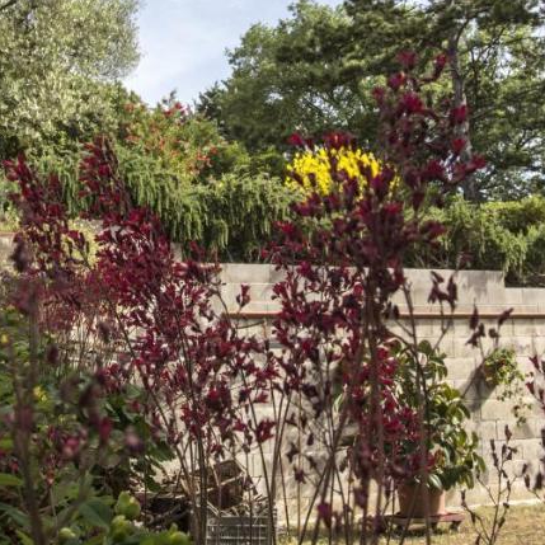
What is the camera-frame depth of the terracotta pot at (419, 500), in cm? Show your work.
Edges: (397, 502), (445, 502)
True size parallel to the image plane: about 37.3 cm
Size in pixels = 445 - 397 = 48 px
Focal length: about 960 px
Distance from the camera = focal length * true size / size in pixels = 960 * 37.3 / 48 = 746.0 cm
